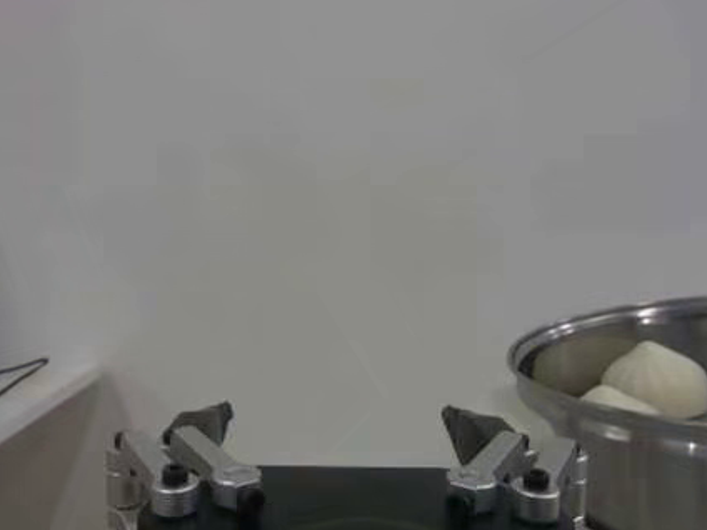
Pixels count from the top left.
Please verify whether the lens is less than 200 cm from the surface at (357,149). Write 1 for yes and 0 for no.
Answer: 1
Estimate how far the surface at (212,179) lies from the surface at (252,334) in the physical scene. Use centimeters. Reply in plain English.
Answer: About 19.7 cm.
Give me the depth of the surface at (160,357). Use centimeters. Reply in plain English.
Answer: It's 67.9 cm away.
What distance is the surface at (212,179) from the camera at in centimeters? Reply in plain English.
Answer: Its depth is about 66.5 cm.
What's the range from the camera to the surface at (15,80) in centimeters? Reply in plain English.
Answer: Close to 66.1 cm.
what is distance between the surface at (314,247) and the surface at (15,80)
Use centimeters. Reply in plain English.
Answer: Around 42.8 cm, point to point.
